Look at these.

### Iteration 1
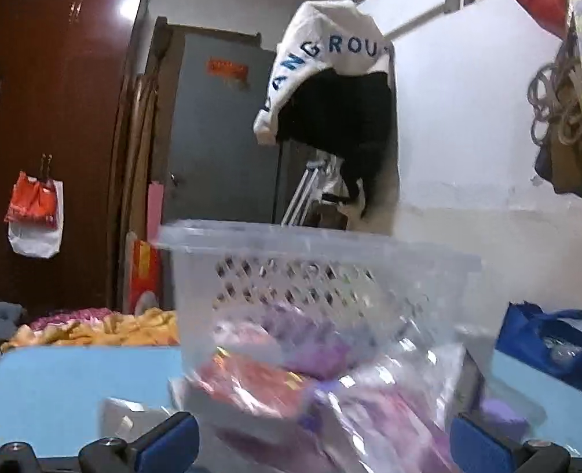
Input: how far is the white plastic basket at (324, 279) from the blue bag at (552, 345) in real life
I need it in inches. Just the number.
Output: 23.9
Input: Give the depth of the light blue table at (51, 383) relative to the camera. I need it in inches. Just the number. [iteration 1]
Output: 12.1

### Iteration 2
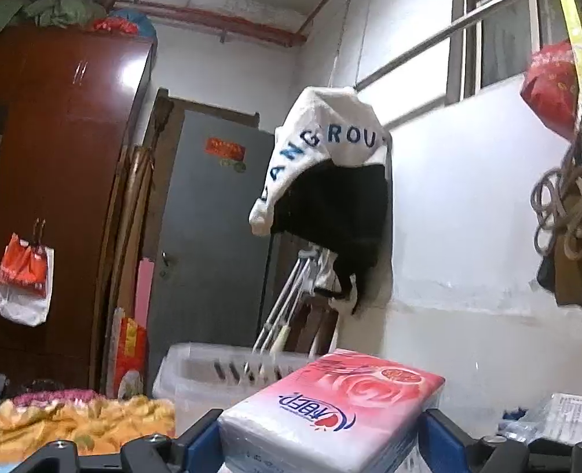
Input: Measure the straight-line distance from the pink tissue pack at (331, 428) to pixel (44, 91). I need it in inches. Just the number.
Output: 106.3
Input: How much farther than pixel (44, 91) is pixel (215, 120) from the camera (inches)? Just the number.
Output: 26.1

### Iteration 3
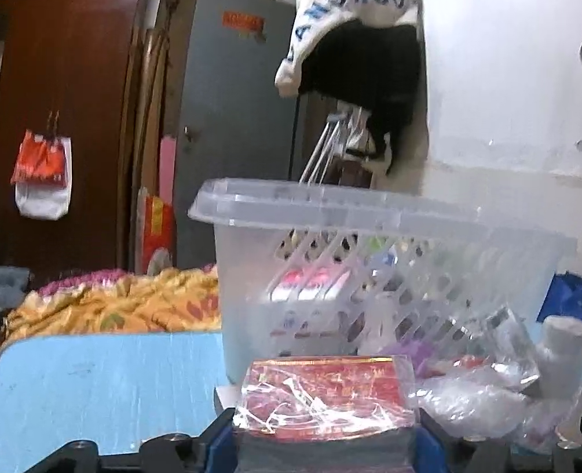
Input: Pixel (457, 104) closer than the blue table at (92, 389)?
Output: nope
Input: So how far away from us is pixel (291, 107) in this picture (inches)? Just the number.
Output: 109.4
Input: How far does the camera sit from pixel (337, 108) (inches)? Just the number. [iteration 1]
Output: 58.3

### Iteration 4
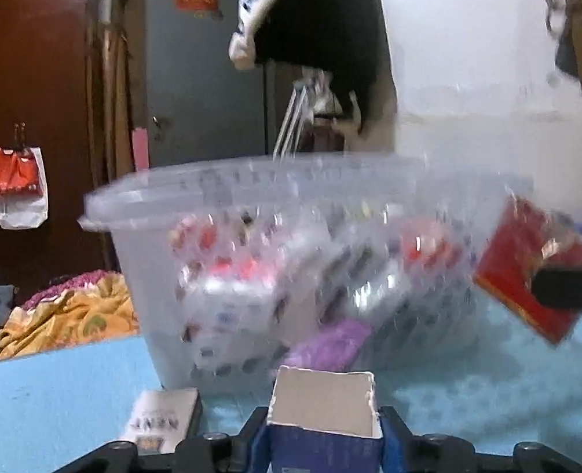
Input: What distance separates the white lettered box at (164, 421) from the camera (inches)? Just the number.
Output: 8.0
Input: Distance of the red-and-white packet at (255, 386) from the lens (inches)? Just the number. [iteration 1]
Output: 8.2
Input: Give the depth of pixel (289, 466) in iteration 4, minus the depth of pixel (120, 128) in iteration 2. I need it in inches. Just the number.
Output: -86.7
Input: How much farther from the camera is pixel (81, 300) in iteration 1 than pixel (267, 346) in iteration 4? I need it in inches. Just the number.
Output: 79.1
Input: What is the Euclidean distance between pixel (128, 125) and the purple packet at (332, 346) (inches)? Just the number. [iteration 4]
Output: 103.8
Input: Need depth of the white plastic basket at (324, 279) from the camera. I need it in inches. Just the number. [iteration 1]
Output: 13.2
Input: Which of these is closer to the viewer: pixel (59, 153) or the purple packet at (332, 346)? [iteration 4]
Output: purple packet at (332, 346)
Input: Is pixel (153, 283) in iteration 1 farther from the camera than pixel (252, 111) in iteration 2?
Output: nope
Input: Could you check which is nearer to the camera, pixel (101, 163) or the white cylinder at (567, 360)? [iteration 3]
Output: white cylinder at (567, 360)
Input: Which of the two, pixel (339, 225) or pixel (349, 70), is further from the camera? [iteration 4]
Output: pixel (349, 70)
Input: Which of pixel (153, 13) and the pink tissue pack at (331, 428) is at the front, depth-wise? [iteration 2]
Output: pink tissue pack at (331, 428)
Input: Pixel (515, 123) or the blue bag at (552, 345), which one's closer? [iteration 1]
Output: blue bag at (552, 345)
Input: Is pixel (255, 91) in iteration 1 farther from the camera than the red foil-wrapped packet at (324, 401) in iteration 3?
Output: yep
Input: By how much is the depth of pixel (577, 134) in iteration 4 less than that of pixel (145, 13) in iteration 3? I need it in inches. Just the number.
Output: 65.6
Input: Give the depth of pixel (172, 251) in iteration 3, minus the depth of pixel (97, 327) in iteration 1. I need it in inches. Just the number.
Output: 55.7
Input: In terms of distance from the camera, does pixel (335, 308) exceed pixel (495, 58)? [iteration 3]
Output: nope
